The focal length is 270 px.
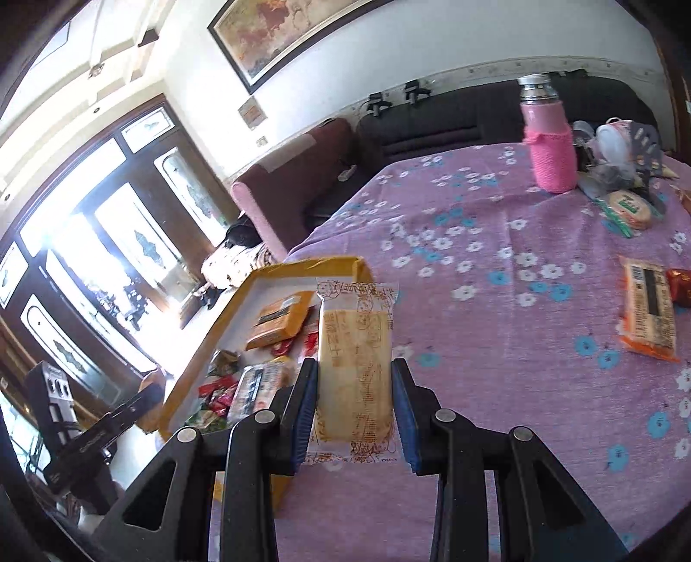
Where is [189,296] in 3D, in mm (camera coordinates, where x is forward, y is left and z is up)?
(2804, 1982, 7)

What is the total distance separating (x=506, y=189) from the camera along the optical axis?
1.222ft

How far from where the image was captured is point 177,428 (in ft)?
0.96

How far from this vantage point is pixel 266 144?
2230mm

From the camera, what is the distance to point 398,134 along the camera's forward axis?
4.364ft

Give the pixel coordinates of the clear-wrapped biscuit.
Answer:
[356,368]

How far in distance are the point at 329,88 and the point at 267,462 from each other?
2.15 meters

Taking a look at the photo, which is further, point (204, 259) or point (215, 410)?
point (204, 259)

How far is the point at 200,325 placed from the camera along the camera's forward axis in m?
2.54

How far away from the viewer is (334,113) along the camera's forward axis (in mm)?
1681

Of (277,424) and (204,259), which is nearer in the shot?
(277,424)

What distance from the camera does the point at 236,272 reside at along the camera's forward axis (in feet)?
6.86

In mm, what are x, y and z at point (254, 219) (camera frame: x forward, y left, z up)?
(1406, 559, 443)

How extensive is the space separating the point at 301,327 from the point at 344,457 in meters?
0.25

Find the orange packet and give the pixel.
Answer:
(647, 308)

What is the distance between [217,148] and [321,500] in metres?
3.51

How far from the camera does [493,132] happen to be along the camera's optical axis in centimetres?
100.5

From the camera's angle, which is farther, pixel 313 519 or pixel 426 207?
pixel 426 207

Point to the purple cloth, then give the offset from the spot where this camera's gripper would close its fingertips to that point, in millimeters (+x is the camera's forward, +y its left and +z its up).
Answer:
(497, 302), offset (113, -146, 31)

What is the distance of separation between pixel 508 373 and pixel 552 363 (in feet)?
0.14
